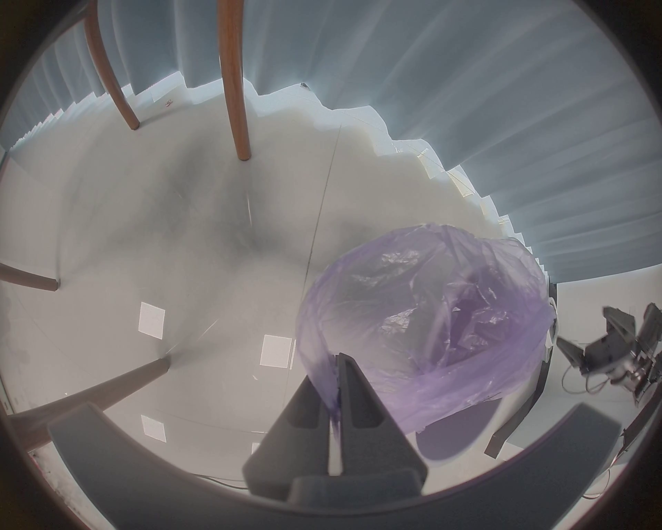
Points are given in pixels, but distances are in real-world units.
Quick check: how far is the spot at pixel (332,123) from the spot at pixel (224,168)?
The actual distance between the spot at pixel (332,123) and the spot at pixel (224,168) is close to 29.9 cm.
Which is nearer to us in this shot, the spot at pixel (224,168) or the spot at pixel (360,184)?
Weighing the spot at pixel (224,168) against the spot at pixel (360,184) for camera distance, the nearer is the spot at pixel (224,168).
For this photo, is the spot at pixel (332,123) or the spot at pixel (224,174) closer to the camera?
For the spot at pixel (332,123) versus the spot at pixel (224,174), closer to the camera is the spot at pixel (224,174).
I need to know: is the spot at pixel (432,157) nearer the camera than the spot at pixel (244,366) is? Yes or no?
No
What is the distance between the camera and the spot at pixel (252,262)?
The camera is separated from the spot at pixel (252,262) by 29.5 cm.
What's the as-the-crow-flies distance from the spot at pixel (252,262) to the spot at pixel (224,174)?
The segment joining the spot at pixel (252,262) and the spot at pixel (224,174) has a length of 18.7 cm.
